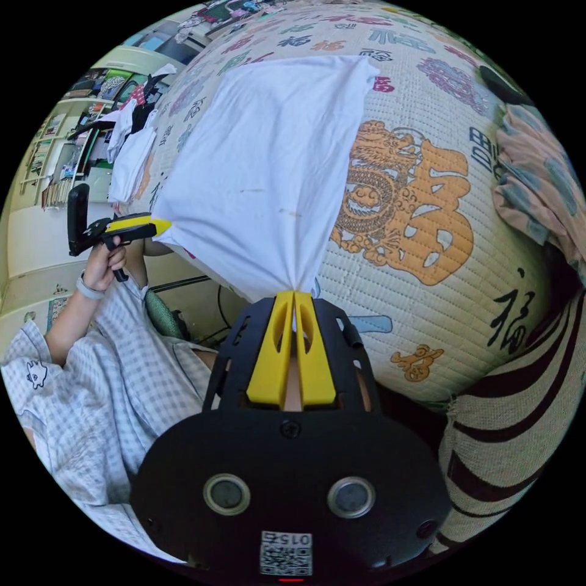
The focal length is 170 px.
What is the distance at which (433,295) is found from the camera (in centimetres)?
11.3

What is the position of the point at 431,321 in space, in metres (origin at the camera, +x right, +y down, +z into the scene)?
(0.117, 0.019, 0.117)

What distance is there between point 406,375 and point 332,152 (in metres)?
0.222

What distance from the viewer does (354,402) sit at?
5.5 centimetres

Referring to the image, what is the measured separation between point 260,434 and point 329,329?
5.8 cm

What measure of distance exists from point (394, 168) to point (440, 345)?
15.9cm

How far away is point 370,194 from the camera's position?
0.117 meters

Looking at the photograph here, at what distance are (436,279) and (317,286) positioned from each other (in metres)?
0.103

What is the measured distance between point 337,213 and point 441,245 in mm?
92

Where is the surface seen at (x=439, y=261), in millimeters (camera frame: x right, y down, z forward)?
(118, -30, 106)

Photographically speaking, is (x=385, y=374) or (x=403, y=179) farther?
(x=385, y=374)

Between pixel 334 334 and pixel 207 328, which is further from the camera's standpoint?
pixel 207 328

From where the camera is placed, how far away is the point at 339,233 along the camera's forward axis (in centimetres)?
13.5

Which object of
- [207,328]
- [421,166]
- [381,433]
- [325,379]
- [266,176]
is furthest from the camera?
[207,328]

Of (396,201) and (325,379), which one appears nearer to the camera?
(325,379)

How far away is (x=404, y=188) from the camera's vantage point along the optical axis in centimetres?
10.5

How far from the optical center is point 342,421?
1.81 inches

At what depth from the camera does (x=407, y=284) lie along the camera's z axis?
0.394ft

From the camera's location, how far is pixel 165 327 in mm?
294

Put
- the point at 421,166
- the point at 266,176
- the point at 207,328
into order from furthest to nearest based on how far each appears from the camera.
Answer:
the point at 207,328, the point at 266,176, the point at 421,166

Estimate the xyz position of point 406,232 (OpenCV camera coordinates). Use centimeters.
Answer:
(9.0, -5.3, 11.3)

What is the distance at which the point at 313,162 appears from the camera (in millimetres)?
126

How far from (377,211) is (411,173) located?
0.049 metres
